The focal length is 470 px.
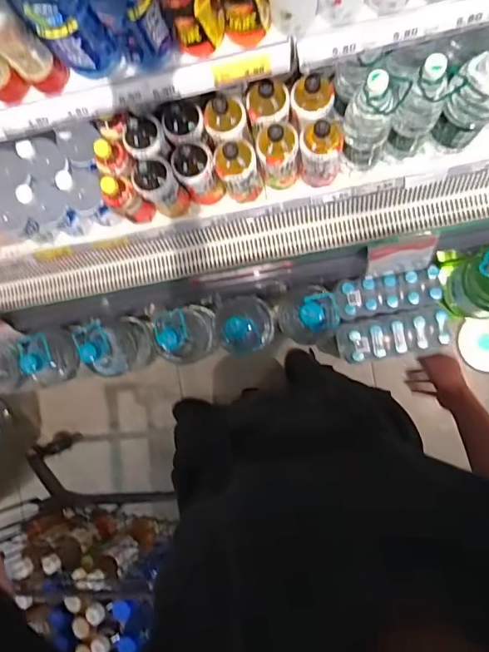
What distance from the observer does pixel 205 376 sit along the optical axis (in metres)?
1.545

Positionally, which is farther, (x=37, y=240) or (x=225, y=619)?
(x=37, y=240)

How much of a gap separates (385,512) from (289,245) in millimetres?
814

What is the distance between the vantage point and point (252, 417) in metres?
0.556

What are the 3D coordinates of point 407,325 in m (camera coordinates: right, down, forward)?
(0.427, -0.001, 1.235)

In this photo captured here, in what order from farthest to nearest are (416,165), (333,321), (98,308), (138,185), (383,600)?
(98,308) > (333,321) > (416,165) > (138,185) > (383,600)

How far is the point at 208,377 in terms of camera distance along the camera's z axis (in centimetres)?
154.7

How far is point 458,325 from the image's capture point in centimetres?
144.4

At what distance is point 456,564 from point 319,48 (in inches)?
27.81

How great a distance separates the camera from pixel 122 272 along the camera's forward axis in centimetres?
127.5

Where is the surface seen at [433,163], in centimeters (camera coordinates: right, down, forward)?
(42.0, -36.1, 104.9)

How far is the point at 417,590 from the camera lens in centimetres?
49.1

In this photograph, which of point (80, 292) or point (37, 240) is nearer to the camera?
point (37, 240)

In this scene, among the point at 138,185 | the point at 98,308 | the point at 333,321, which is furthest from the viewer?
the point at 98,308

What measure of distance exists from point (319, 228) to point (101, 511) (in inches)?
33.98

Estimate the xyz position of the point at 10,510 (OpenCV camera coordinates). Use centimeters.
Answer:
(-82.8, 65.2, 167.2)

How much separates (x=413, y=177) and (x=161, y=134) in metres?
0.567

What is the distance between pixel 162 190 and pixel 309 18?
0.424 meters

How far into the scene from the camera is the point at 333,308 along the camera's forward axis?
4.191 feet

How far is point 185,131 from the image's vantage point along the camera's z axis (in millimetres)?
972

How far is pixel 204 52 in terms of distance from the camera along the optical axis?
2.342 ft

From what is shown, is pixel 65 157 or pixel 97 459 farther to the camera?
pixel 97 459

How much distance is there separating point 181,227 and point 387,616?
902mm
